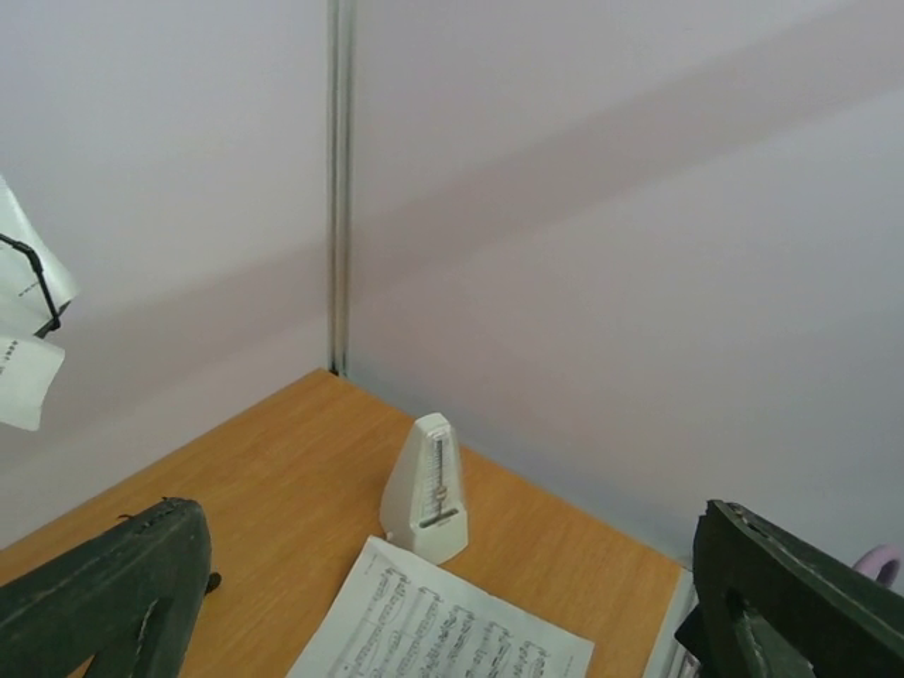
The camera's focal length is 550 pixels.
The pale metronome seen at x=428, y=489 measures eleven centimetres across.
